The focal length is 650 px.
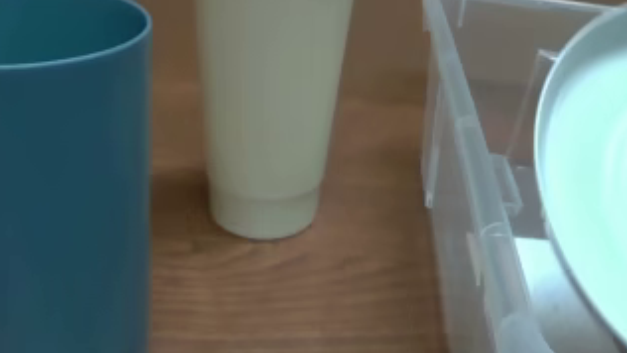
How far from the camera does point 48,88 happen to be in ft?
0.659

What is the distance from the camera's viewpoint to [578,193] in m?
0.237

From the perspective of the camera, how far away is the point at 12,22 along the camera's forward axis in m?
0.266

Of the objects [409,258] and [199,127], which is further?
[199,127]

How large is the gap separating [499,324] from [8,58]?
214 millimetres

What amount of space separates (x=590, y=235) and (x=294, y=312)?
0.176m

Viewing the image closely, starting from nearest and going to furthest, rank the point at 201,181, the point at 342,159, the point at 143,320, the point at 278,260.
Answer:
the point at 143,320, the point at 278,260, the point at 201,181, the point at 342,159

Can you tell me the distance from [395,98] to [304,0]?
306mm

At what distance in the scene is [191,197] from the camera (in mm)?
447

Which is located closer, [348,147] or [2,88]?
[2,88]

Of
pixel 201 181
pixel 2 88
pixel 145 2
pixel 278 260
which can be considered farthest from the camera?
pixel 145 2

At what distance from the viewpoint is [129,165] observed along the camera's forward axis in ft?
0.783

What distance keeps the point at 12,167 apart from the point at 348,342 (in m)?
0.187

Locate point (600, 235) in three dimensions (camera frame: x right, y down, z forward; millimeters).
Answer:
(107, 22, 227)

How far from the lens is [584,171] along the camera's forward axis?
9.53 inches

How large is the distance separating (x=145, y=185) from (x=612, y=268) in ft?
0.582

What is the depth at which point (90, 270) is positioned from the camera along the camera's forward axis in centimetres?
24.6

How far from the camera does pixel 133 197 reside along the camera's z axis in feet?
0.812

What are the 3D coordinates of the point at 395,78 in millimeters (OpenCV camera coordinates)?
(79, -92, 605)

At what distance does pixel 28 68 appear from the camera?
0.642ft

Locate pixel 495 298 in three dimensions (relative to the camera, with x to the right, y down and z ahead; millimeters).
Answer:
(47, 32, 163)

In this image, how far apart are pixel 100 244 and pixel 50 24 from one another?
90mm

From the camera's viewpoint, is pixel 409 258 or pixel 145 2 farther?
pixel 145 2
